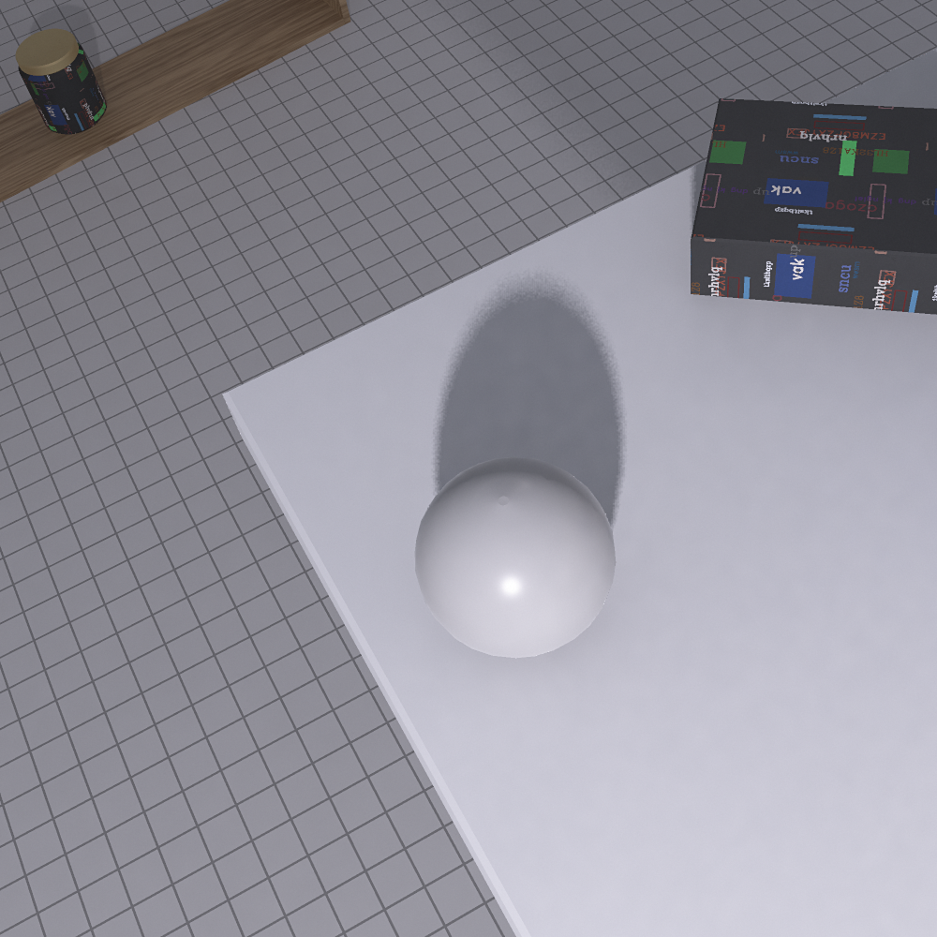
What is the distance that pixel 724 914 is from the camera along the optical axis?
1.115 ft

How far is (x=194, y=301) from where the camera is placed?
5.186 feet

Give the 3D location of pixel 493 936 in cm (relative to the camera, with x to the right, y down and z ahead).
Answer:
(2.1, 38.7, 110.1)

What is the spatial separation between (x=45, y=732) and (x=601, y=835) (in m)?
1.026

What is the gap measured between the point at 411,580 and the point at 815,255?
0.552ft

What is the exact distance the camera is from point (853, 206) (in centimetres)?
43.9

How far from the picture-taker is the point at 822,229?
0.435 m

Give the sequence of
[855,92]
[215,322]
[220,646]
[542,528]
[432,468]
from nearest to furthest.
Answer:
[542,528] → [432,468] → [855,92] → [220,646] → [215,322]

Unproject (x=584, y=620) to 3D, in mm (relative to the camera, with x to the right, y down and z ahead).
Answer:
(32, 42, 364)

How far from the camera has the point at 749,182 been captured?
0.452 meters

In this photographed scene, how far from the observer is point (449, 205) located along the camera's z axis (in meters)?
1.617

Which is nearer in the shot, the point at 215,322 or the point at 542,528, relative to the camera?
the point at 542,528

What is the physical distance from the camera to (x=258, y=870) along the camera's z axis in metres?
1.162

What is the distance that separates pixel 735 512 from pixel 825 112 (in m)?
0.155

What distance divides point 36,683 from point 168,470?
266 millimetres

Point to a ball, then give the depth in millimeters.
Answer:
(514, 557), 349 millimeters

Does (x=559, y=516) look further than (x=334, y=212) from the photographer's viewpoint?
No

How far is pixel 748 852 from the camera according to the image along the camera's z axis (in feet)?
1.142
